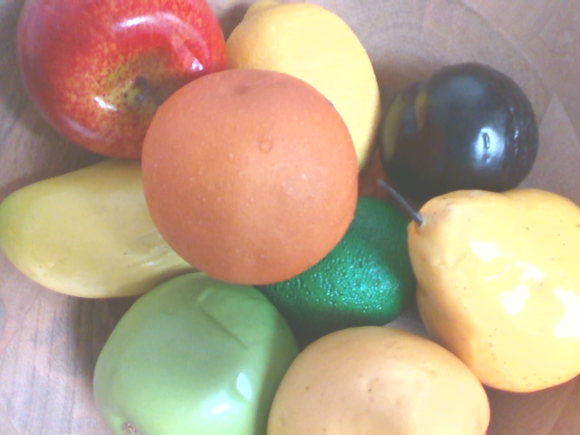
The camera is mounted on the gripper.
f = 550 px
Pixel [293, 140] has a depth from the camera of 0.168 m.
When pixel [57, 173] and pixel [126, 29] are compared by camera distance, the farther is pixel [57, 173].
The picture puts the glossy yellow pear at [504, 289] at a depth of 0.190 m.
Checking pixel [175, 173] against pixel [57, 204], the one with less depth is pixel [175, 173].
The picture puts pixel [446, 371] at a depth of 0.190 m.
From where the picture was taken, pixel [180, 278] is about 0.224 m away.
